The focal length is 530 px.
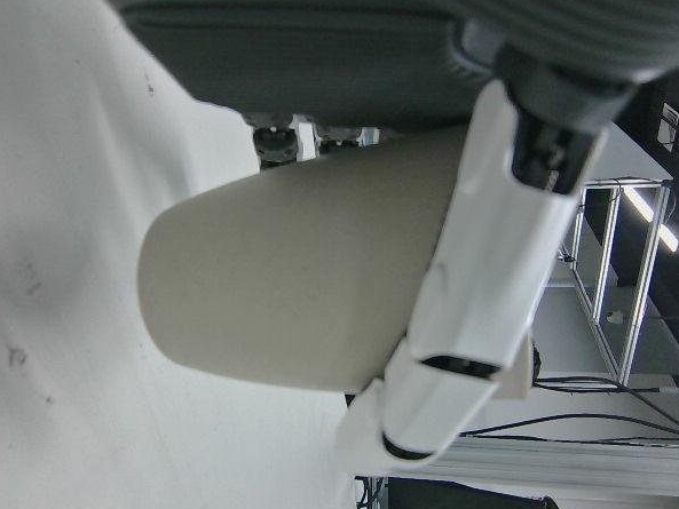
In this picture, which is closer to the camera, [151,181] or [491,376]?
[491,376]

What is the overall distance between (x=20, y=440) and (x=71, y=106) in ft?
0.393

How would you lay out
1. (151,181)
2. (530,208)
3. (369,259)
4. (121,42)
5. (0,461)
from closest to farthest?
(530,208), (369,259), (0,461), (121,42), (151,181)

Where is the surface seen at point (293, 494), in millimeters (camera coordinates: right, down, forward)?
(-43, 225, 495)

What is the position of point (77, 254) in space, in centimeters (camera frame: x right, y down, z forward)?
(-10.0, 0.0, 20.1)

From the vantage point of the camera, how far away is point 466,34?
71 millimetres

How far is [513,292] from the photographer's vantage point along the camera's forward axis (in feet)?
0.257

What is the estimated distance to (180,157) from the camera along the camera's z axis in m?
0.283

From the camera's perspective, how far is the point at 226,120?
34.1 centimetres

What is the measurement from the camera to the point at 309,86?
0.086 meters

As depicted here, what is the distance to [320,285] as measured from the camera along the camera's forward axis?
0.112 meters

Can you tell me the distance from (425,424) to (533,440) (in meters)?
0.726

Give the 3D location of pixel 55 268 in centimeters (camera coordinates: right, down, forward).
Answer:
(-10.2, 0.5, 19.0)

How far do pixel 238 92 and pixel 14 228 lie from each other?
0.401ft

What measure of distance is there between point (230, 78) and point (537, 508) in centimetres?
120.8

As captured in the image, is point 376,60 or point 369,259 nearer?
point 376,60

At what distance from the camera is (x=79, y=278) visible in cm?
20.3

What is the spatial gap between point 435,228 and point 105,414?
6.99 inches

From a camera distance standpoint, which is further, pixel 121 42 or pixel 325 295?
pixel 121 42

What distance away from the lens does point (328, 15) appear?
6.9cm

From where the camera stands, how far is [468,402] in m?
0.090

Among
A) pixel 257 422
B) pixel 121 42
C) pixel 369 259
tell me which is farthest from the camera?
pixel 257 422
